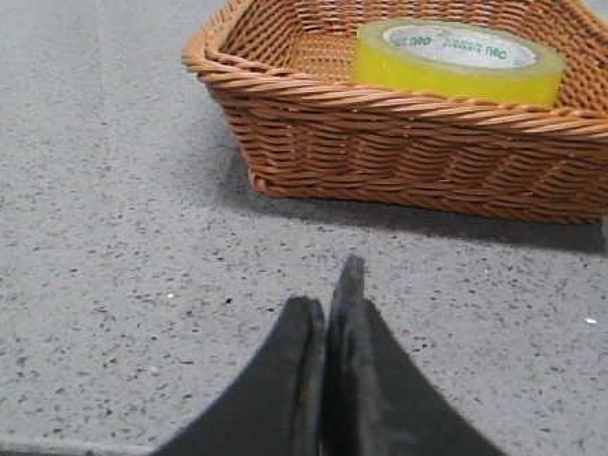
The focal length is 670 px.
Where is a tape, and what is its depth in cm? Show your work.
Location: (404, 52)
Opposite edges: (358, 47), (563, 73)
Apparent size = sqrt((563 - 358)^2 + (73 - 47)^2) = 207 px
True size ≈ 10.3 cm
Depth = focal length * true size / apparent size = 670 * 10.3 / 207 = 33.3 cm
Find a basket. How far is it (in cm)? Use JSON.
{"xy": [317, 133], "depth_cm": 28.3}
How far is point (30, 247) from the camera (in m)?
0.261
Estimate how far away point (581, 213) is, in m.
0.319
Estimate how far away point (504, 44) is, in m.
0.385
